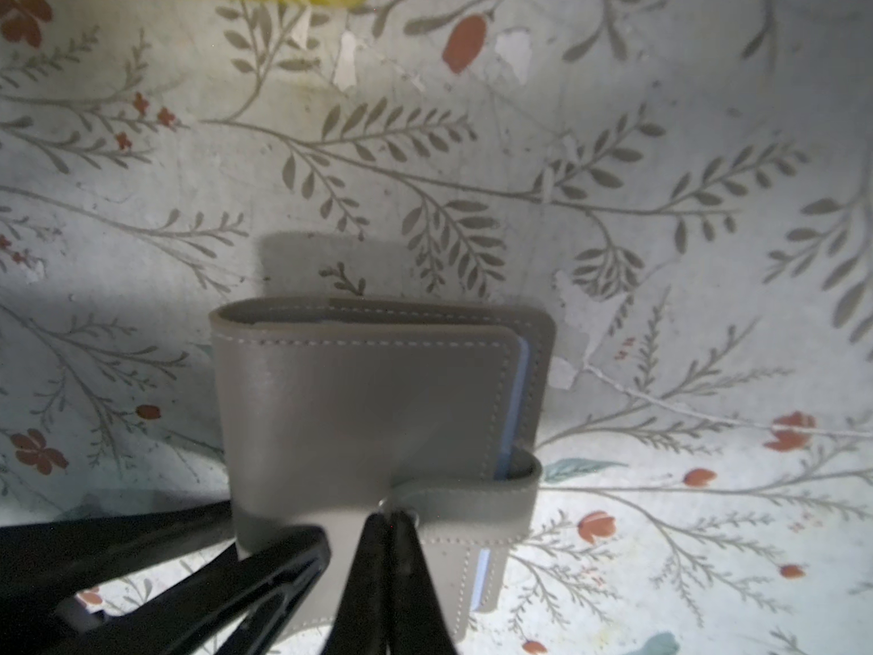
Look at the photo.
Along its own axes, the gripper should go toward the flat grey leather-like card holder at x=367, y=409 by 0.00 meters to the left and 0.03 meters up.
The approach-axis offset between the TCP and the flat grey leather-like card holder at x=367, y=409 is 0.01 meters.
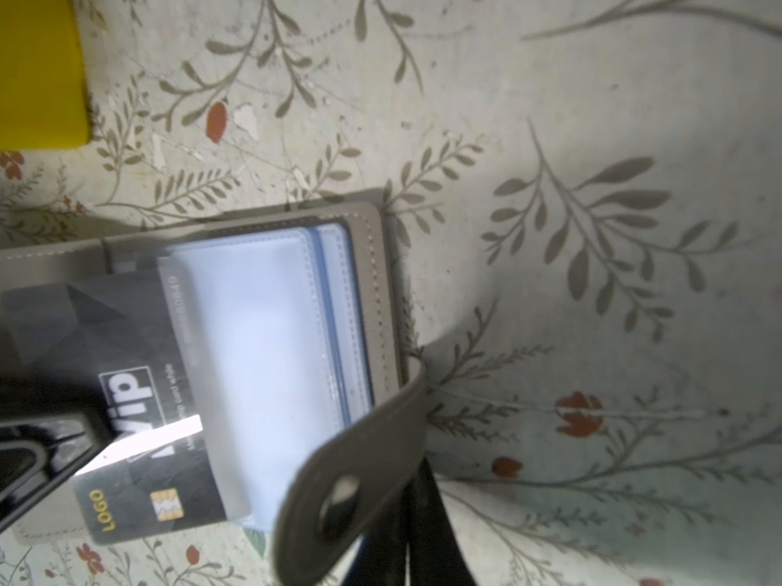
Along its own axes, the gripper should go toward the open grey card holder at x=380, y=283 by 0.01 meters to the left and 0.05 meters up.
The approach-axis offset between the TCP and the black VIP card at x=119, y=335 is 0.02 meters.
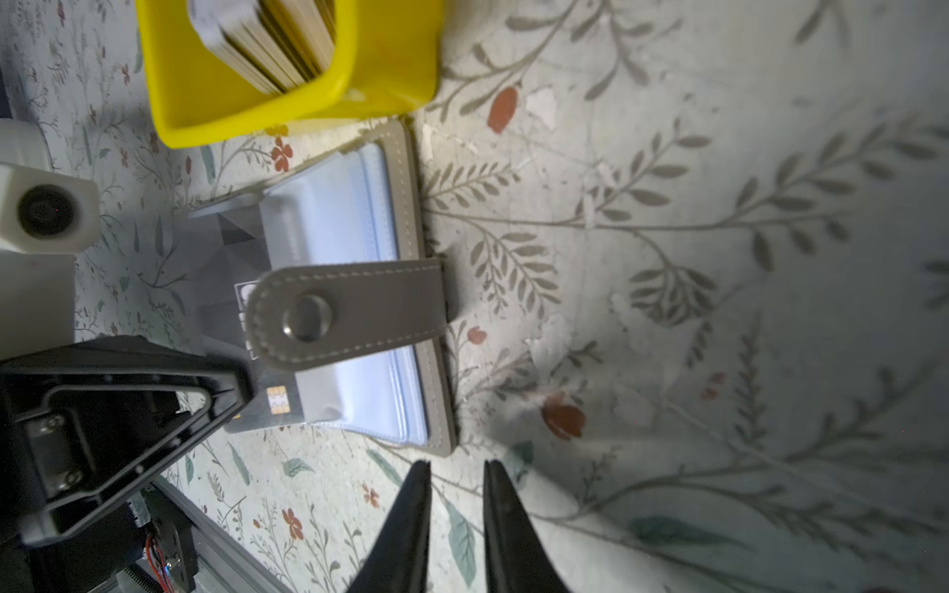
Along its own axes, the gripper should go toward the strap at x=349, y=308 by 0.02 meters to the left and 0.05 meters up.
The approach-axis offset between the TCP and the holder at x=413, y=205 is 0.04 meters.
